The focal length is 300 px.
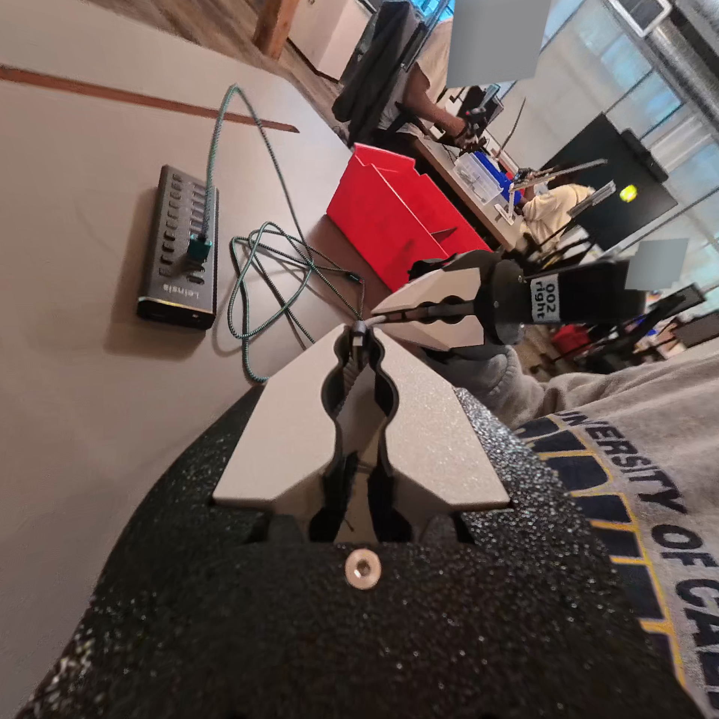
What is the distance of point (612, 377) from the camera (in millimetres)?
354

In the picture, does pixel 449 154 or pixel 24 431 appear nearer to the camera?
pixel 24 431

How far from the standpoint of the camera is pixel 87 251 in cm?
22.3

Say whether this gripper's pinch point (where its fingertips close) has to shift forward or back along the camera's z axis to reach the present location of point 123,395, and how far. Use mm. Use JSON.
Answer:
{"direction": "forward", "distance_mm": 40}

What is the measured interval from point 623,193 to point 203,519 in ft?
20.432

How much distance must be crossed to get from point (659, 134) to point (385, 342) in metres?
7.069

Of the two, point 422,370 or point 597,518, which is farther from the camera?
point 597,518

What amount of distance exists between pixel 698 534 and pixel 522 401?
0.204 m

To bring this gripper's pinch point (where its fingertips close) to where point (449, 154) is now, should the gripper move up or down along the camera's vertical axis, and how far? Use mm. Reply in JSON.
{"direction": "up", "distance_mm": 1251}

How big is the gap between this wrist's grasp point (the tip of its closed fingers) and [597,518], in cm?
21.6

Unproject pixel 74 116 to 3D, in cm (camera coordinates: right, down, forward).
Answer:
(-26.2, -22.4, 27.7)

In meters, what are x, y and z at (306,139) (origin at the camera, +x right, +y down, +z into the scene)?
(-0.100, -0.416, 0.571)

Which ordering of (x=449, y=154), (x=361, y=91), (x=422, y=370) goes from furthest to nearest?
(x=449, y=154)
(x=361, y=91)
(x=422, y=370)

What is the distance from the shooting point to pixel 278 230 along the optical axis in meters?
0.375

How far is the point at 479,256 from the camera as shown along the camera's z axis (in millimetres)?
242

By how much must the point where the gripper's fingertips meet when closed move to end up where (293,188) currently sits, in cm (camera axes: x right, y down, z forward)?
(-9.9, -24.0, 29.9)

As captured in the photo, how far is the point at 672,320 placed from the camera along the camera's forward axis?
298.2cm

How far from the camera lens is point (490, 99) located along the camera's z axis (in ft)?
7.462

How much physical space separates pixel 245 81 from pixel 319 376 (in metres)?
0.691

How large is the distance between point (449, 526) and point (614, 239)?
6.236 m

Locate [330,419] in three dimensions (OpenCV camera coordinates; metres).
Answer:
(-0.008, 0.017, 0.083)

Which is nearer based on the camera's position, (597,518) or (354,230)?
(597,518)

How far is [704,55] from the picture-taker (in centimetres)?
370.7

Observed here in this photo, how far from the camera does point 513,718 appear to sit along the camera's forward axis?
37 millimetres

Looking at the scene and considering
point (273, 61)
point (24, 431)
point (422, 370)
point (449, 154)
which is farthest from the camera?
point (273, 61)

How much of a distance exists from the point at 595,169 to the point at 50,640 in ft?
19.841

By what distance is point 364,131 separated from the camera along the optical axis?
1774 mm
